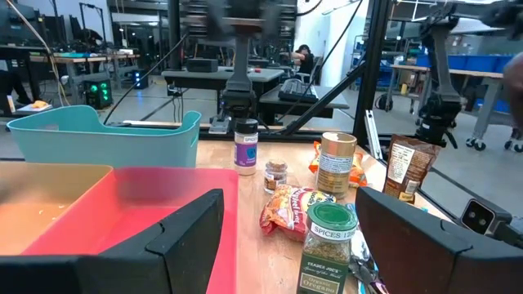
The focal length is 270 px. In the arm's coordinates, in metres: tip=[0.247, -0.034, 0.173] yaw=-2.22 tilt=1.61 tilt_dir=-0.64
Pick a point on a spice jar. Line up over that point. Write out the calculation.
Spice jar: pixel (331, 220)
Where the gripper would land: below the picture
Gap right in the picture ≈ 0.049 m
Gap up in the picture ≈ 0.094 m
Picture right, in the arm's axes = (cos(yaw), sin(yaw)) = (cos(-2.22), sin(-2.22)) = (-0.605, -0.797)
Picture up, in the arm's axes = (-sin(yaw), cos(yaw)) = (0.797, -0.605)
Move = gap right · picture right + gap up · picture up = 0.049 · (-0.605, -0.797) + 0.094 · (0.797, -0.605) = (0.045, -0.096) m
Target = tip + move = (0.247, -0.034) + (0.045, -0.096) = (0.292, -0.130) m
Length of the move = √(0.045² + (-0.096)²) = 0.106 m
Lined up already (within 0.02 m)? 0.106 ≥ 0.02, so no
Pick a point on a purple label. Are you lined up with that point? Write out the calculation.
Purple label: pixel (243, 149)
Where the gripper would land: below the picture
Gap right in the picture ≈ -0.047 m
Gap up in the picture ≈ 0.405 m
Picture right, in the arm's axes = (cos(yaw), sin(yaw)) = (cos(-2.22), sin(-2.22)) = (-0.605, -0.797)
Picture up, in the arm's axes = (-sin(yaw), cos(yaw)) = (0.797, -0.605)
Move = gap right · picture right + gap up · picture up = -0.047 · (-0.605, -0.797) + 0.405 · (0.797, -0.605) = (0.351, -0.208) m
Target = tip + move = (0.247, -0.034) + (0.351, -0.208) = (0.598, -0.242) m
Length of the move = √(0.351² + (-0.208)²) = 0.408 m
Lined up (within 0.02 m)? 0.408 ≥ 0.02, so no
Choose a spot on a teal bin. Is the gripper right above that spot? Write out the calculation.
Teal bin: pixel (60, 135)
Where the gripper would land: below the picture
Gap right in the picture ≈ -0.296 m
Gap up in the picture ≈ 0.258 m
Picture right, in the arm's axes = (cos(yaw), sin(yaw)) = (cos(-2.22), sin(-2.22)) = (-0.605, -0.797)
Picture up, in the arm's axes = (-sin(yaw), cos(yaw)) = (0.797, -0.605)
Move = gap right · picture right + gap up · picture up = -0.296 · (-0.605, -0.797) + 0.258 · (0.797, -0.605) = (0.385, 0.080) m
Target = tip + move = (0.247, -0.034) + (0.385, 0.080) = (0.632, 0.046) m
Length of the move = √(0.385² + 0.080²) = 0.393 m
Lined up (within 0.02 m)? 0.393 ≥ 0.02, so no
